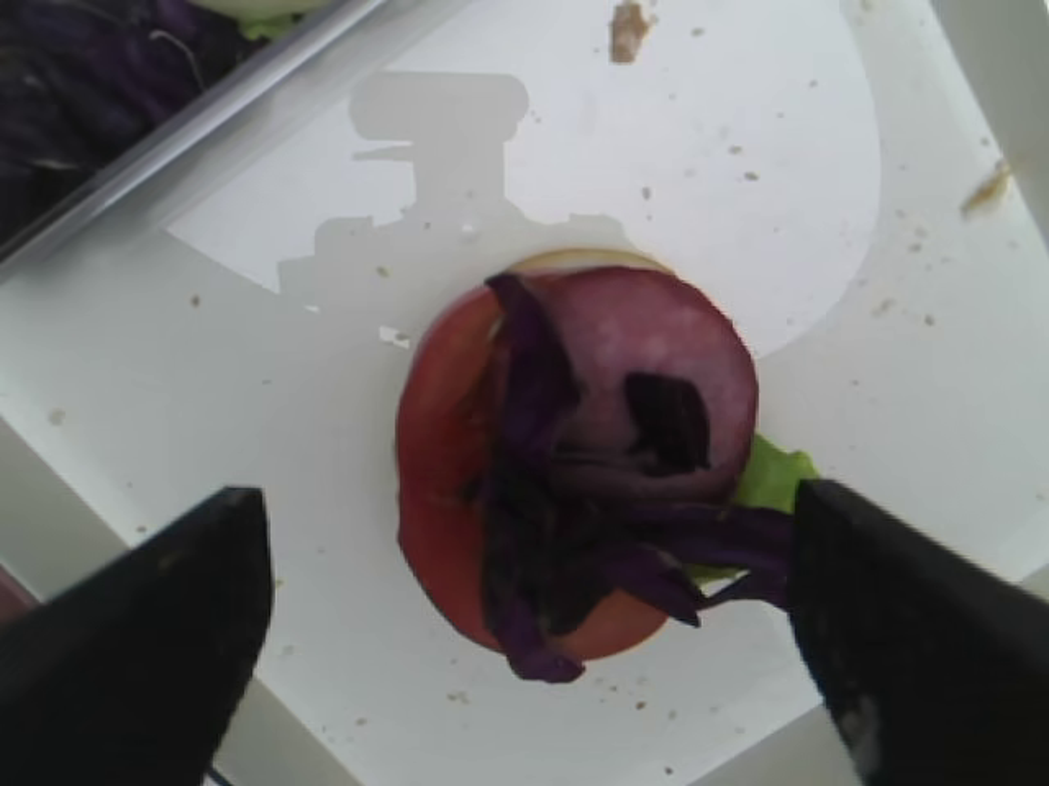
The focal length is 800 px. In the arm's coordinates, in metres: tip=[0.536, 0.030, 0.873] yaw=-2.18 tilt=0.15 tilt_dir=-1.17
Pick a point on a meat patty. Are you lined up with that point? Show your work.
Meat patty: at (656, 354)
Spot straight below the gripper: (517, 462)
Gap right in the image: about 0.029 m
Gap up in the image: about 0.018 m
Image right, in the arm's axes = (cos(yaw), sin(yaw)) = (cos(-2.18), sin(-2.18)) = (-0.572, -0.820)
Image up, in the arm's axes = (-sin(yaw), cos(yaw)) = (0.820, -0.572)
Move = gap right * image right + gap up * image up = 0.029 * (-0.572, -0.820) + 0.018 * (0.820, -0.572) = (-0.002, -0.034) m
Goal = tip + move = (0.536, 0.030) + (-0.002, -0.034) = (0.534, -0.004) m
Length of the move = sqrt((-0.002)^2 + (-0.034)^2) = 0.034 m
Lined up (within 0.02 m)? 0.034 >= 0.02, so no
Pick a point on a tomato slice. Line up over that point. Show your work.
Tomato slice: at (438, 492)
Spot straight below the gripper: (517, 462)
Gap right in the image: about -0.016 m
Gap up in the image: about -0.016 m
Image right, in the arm's axes = (cos(yaw), sin(yaw)) = (cos(-2.18), sin(-2.18)) = (-0.572, -0.820)
Image up, in the arm's axes = (-sin(yaw), cos(yaw)) = (0.820, -0.572)
Move = gap right * image right + gap up * image up = -0.016 * (-0.572, -0.820) + (-0.016) * (0.820, -0.572) = (-0.004, 0.022) m
Goal = tip + move = (0.536, 0.030) + (-0.004, 0.022) = (0.532, 0.052) m
Length of the move = sqrt((-0.004)^2 + 0.022^2) = 0.022 m
Lined up before moving (within 0.02 m)? 0.022 >= 0.02, so no
